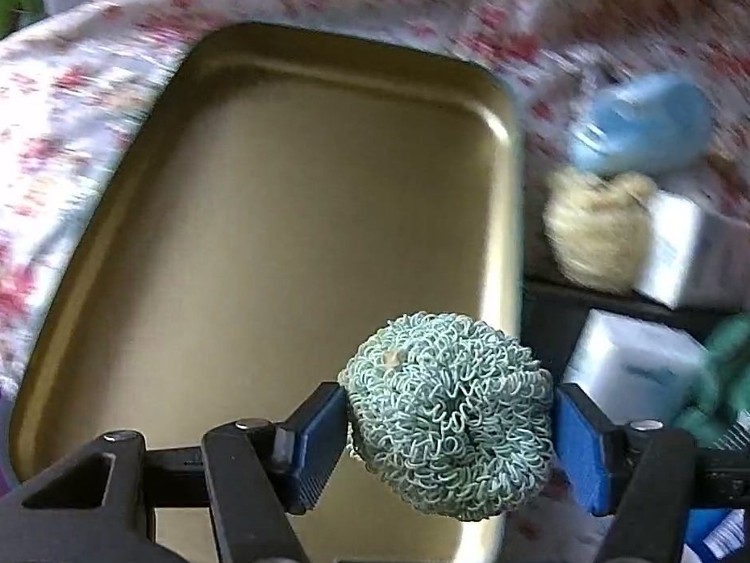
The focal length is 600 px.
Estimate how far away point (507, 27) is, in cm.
39.0
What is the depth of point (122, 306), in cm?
24.2
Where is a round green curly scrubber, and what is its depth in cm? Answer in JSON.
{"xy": [452, 416], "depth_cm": 12.7}
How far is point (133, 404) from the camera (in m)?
0.22
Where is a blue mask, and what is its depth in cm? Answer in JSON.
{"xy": [642, 122], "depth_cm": 28.4}
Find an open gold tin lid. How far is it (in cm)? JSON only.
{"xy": [287, 247], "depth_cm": 28.2}
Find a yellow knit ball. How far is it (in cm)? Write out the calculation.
Position in the image: (597, 231)
Endpoints: (544, 225), (651, 236)
Apparent span = sqrt((651 - 544)^2 + (236 - 225)^2) = 108 px
True span: about 5.2 cm
Depth = focal length * true span / apparent span = 600 * 5.2 / 108 = 28.9 cm
